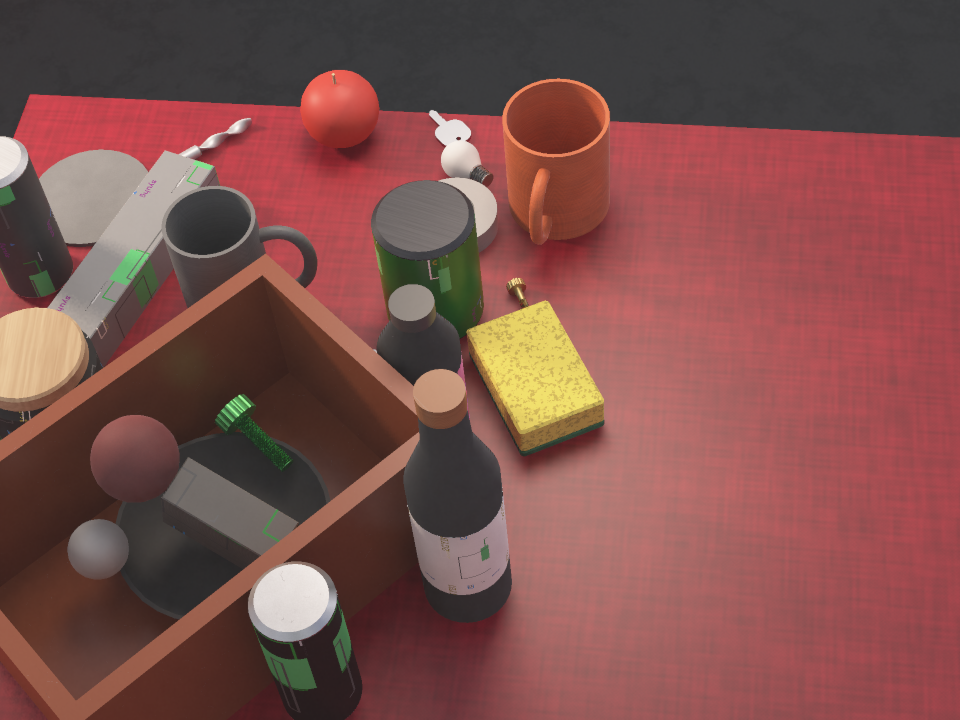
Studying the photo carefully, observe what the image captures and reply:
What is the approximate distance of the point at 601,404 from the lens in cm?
118.9

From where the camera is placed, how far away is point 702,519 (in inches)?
45.80

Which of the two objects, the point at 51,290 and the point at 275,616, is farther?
the point at 51,290

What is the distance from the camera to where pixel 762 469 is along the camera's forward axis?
3.883 ft

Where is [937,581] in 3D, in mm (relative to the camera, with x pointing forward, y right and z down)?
(1124, 305, 148)

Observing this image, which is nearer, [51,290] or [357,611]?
[357,611]

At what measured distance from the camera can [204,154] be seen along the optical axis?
1393 millimetres

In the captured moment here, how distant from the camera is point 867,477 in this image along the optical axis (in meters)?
1.174

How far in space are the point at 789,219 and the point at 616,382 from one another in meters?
0.204

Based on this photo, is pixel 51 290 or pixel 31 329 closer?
pixel 31 329

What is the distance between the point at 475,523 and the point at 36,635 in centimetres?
33.0

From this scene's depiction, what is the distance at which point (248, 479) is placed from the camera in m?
1.193

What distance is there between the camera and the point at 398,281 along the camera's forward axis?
3.955 ft

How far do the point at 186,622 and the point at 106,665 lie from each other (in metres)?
0.146

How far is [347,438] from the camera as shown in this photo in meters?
1.218

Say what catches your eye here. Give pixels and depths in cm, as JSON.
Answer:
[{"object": "mug", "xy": [557, 180], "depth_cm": 126.0}, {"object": "bolt", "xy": [244, 422], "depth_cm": 117.8}]

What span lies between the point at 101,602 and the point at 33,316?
0.204m

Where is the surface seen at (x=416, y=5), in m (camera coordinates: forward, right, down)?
(2.747, -0.103, -0.577)
